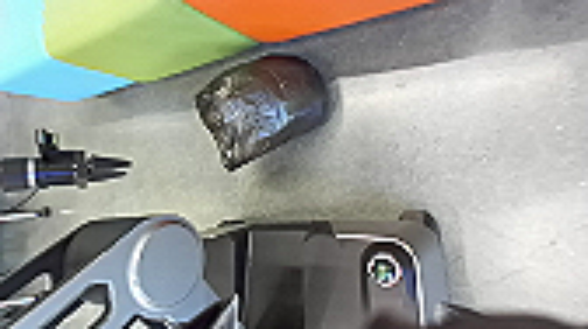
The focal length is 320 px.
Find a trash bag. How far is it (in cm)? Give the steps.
Pixel: (260, 103)
Edges: (243, 63), (282, 141)
Size in pixels = √((282 − 243)² + (141 − 63)²) = 87 px
True size ≈ 23.0 cm
Depth = focal length × true size / size in pixels = 320 × 23.0 / 87 = 84.6 cm
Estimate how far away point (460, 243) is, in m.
0.739
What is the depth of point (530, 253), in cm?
67.1
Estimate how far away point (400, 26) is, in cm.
81.9
